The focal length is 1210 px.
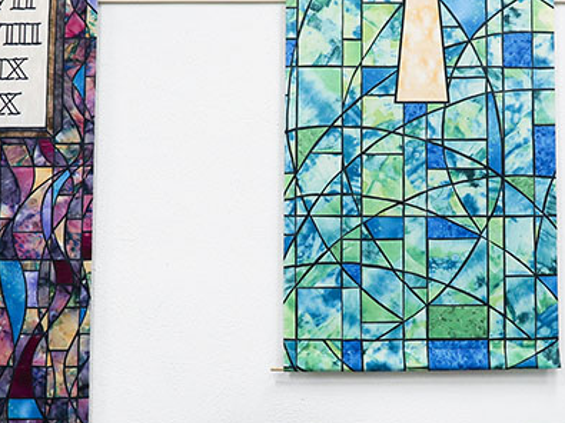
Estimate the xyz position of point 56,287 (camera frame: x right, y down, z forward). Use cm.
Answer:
(-74, 25, 408)

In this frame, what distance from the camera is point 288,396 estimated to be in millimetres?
3988

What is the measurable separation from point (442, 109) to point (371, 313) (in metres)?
0.73

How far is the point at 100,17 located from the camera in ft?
13.9

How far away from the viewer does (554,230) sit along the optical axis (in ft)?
12.9

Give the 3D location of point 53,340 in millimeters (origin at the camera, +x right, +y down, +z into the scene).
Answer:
(-746, 427, 4058)

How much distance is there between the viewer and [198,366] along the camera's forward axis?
159 inches

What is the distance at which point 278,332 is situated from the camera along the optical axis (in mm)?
4027

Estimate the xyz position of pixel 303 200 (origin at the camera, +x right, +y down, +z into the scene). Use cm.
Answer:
(7, -4, 403)

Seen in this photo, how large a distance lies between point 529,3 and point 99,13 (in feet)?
4.82

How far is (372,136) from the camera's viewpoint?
4035 millimetres

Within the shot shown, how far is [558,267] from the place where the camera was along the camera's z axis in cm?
396

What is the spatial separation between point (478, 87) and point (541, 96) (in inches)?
8.4

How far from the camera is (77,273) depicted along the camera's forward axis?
4083 millimetres

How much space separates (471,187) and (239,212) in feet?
2.56

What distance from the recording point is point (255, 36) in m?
4.17

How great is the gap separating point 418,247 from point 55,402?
4.23 feet

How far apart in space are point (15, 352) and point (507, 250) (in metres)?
1.65
